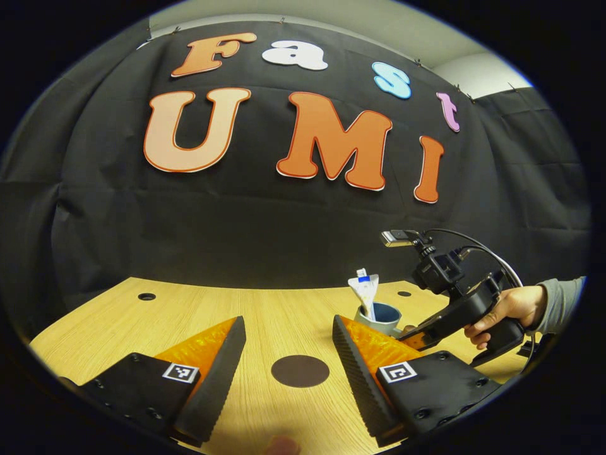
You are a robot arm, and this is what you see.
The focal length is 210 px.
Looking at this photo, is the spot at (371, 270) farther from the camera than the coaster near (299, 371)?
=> Yes
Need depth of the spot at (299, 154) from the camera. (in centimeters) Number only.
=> 55.7
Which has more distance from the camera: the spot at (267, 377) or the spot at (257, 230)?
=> spot at (257, 230)
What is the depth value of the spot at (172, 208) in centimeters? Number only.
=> 49.3
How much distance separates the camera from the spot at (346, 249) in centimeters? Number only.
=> 69.2
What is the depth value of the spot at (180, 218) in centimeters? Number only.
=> 50.7
